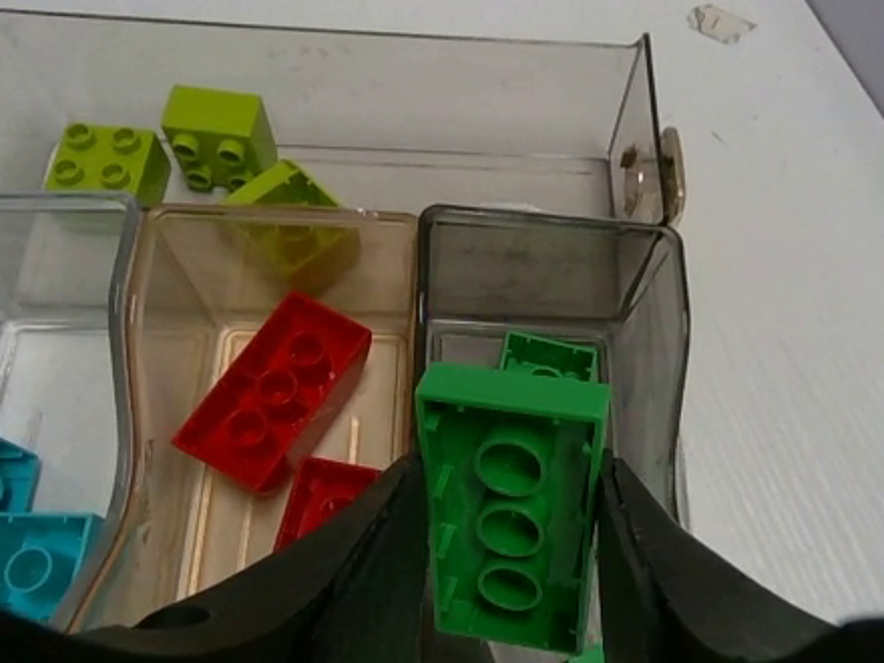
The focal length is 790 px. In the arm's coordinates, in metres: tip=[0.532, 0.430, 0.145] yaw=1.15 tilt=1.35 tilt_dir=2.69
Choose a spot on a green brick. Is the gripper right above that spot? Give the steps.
Green brick: pixel (513, 438)
Where the gripper would land: (513, 477)
Offset right in the picture ≈ -0.002 m
Offset up in the picture ≈ 0.000 m
Picture right, in the arm's axes = (cos(yaw), sin(yaw)) = (cos(1.15), sin(1.15)) = (0.408, 0.913)
Picture up, in the arm's axes = (-sin(yaw), cos(yaw)) = (-0.913, 0.408)
Move = offset right × picture right + offset up × picture up = -0.002 × (0.408, 0.913) + 0.000 × (-0.913, 0.408) = (-0.001, -0.002) m
New position = tip + move = (0.532, 0.430) + (-0.001, -0.002) = (0.531, 0.428) m
Distance to move = √((-0.001)² + (-0.002)²) = 0.002 m
Lined up (within 0.02 m)? 0.002 < 0.02, so yes
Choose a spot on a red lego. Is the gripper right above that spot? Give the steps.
Red lego: pixel (272, 406)
Where the gripper would land: (513, 477)
Offset right in the picture ≈ -0.069 m
Offset up in the picture ≈ 0.054 m
Picture right, in the arm's axes = (cos(yaw), sin(yaw)) = (cos(1.15), sin(1.15)) = (0.408, 0.913)
Picture up, in the arm's axes = (-sin(yaw), cos(yaw)) = (-0.913, 0.408)
Move = offset right × picture right + offset up × picture up = -0.069 × (0.408, 0.913) + 0.054 × (-0.913, 0.408) = (-0.077, -0.041) m
New position = tip + move = (0.532, 0.430) + (-0.077, -0.041) = (0.455, 0.389) m
Distance to move = √((-0.077)² + (-0.041)²) = 0.087 m
Lined up (within 0.02 m)? 0.087 ≥ 0.02, so no
